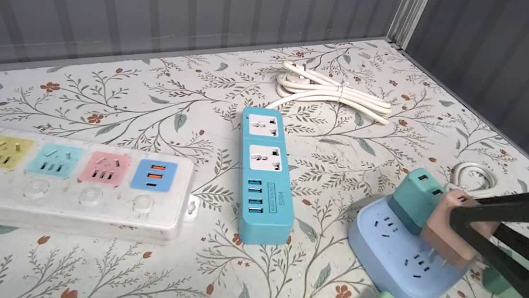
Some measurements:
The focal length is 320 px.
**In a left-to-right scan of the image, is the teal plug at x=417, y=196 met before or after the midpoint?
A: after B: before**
A

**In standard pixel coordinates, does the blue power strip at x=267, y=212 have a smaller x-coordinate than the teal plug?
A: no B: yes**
B

